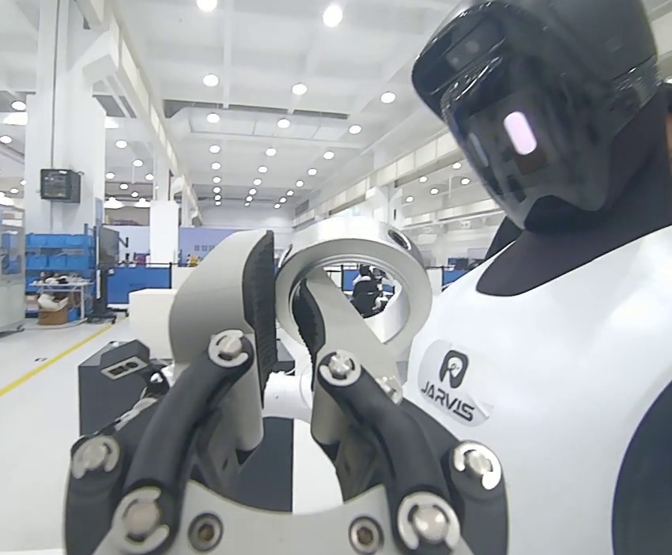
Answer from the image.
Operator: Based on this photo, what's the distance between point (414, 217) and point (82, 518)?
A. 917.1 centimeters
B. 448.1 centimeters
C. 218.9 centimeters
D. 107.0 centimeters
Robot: A
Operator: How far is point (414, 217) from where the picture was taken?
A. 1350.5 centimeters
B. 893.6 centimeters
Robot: B
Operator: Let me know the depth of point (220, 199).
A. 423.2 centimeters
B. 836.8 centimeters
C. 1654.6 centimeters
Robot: B
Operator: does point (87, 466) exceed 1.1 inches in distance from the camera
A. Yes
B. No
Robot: A
